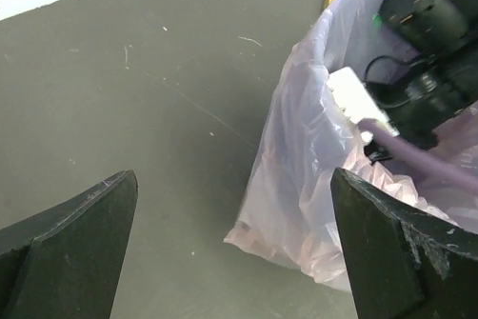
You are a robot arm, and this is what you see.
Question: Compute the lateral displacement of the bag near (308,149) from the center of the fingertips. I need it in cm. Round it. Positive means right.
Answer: 5

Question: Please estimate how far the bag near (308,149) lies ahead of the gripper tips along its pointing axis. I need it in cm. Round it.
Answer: 6

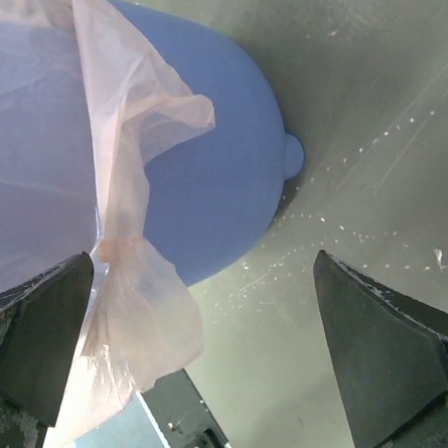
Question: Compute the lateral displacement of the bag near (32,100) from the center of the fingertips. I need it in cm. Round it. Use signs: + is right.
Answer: -7

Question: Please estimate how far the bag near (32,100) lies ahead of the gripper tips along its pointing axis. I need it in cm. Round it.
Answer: 5

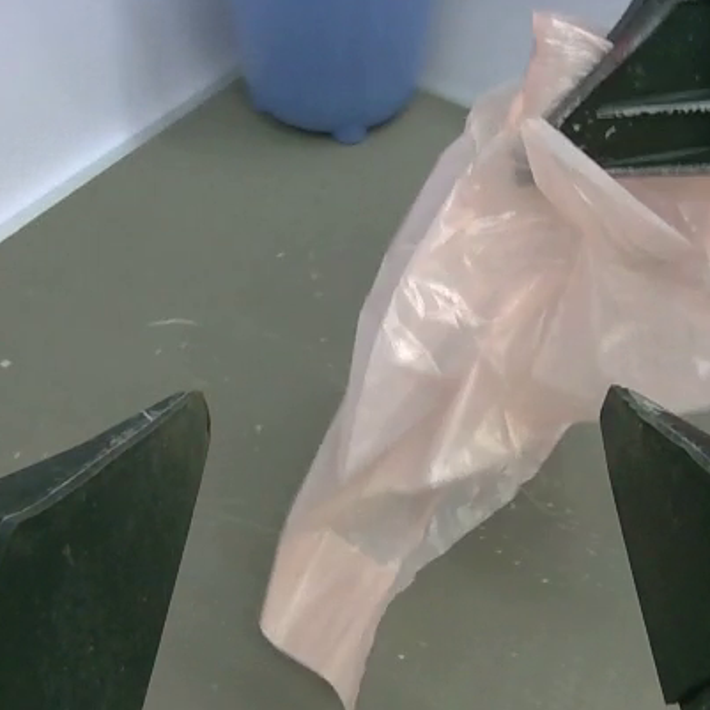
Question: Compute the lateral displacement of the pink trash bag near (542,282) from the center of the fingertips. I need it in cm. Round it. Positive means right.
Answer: 6

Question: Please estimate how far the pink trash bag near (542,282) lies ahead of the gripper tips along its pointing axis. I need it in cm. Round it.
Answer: 10

